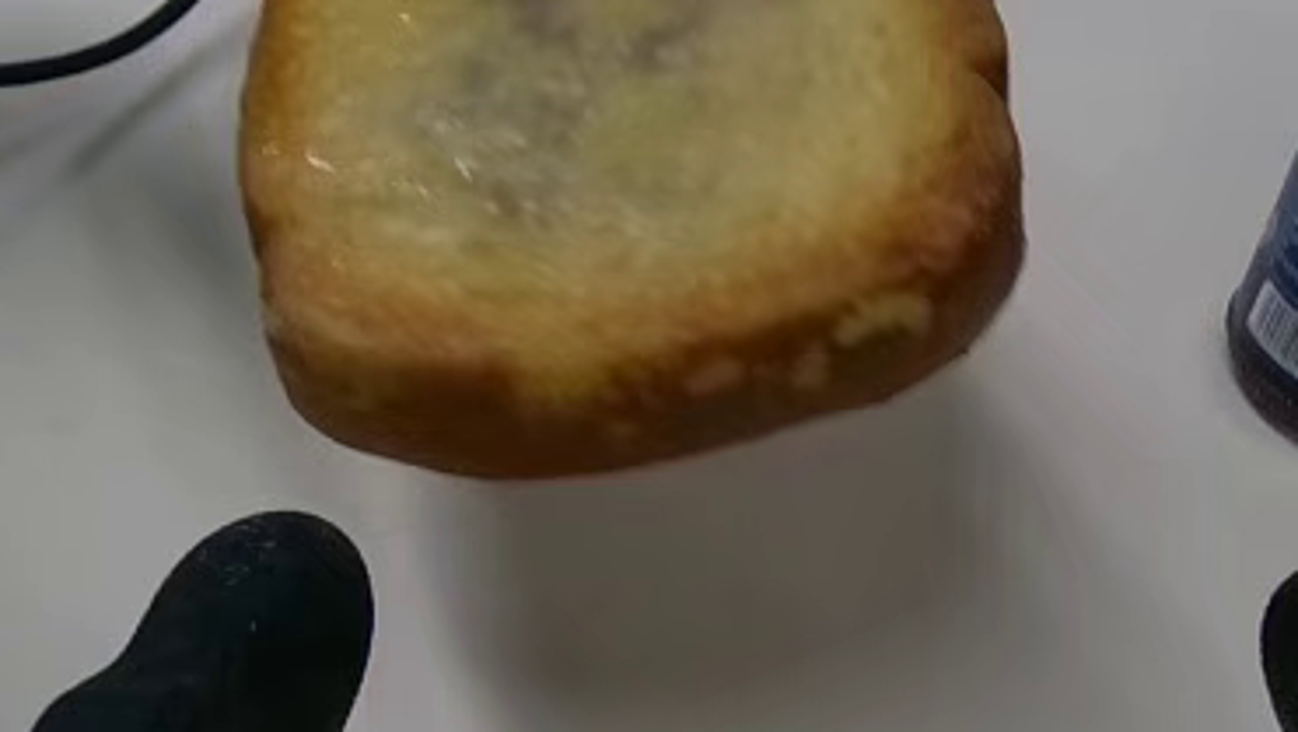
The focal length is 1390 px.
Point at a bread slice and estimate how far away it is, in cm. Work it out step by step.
Location: (631, 169)
Edge pixels: (251, 206), (1007, 62)
Size in pixels = sqrt((1007 - 251)^2 + (206 - 62)^2) = 770 px
True size: about 11.1 cm
Distance = focal length * true size / size in pixels = 1390 * 11.1 / 770 = 20.0 cm
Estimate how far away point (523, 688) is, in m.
0.23
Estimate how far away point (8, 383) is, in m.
0.28
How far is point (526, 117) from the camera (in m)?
0.20
